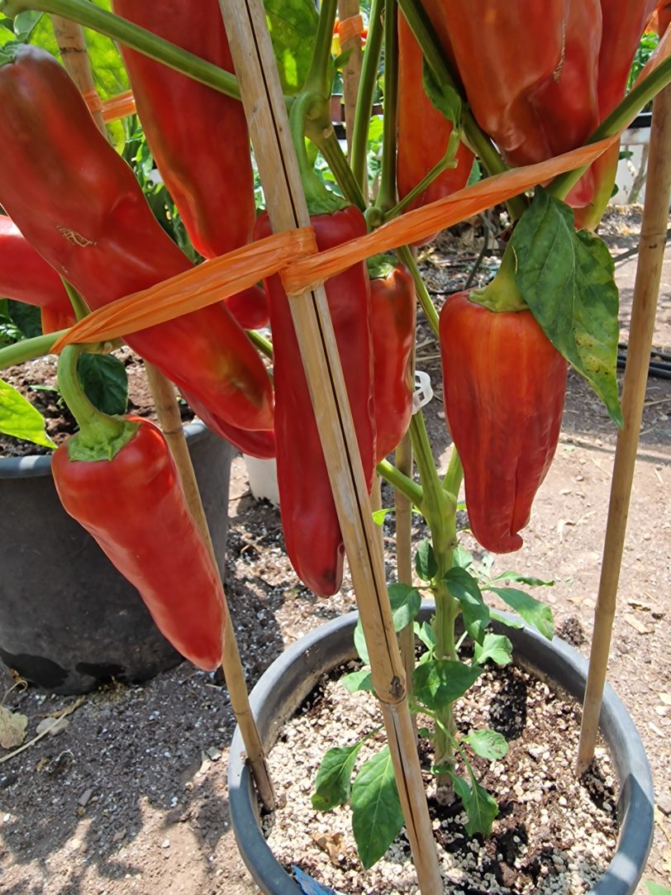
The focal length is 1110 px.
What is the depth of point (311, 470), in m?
0.54
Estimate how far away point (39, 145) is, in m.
0.49
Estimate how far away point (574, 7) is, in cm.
47.1
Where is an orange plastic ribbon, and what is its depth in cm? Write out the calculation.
Pixel: (192, 288)
Edge pixels: (51, 349), (314, 236)
Size in pixels = √((314 − 51)² + (349 − 236)²) = 286 px
Real size ≈ 12.4 cm
Distance = focal length × real size / size in pixels = 1110 × 12.4 / 286 = 48.1 cm
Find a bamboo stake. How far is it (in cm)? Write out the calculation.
Pixel: (181, 462)
Edge pixels: (57, 16), (272, 806)
Size in pixels = √((272 − 57)² + (806 − 16)²) = 819 px
Real size ≈ 51.2 cm
Distance = focal length × real size / size in pixels = 1110 × 51.2 / 819 = 69.4 cm
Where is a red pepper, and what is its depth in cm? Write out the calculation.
Pixel: (299, 412)
Edge pixels: (310, 587), (331, 214)
Size in pixels = √((331 − 310)² + (587 − 214)²) = 374 px
Real size ≈ 18.2 cm
Distance = focal length × real size / size in pixels = 1110 × 18.2 / 374 = 54.0 cm
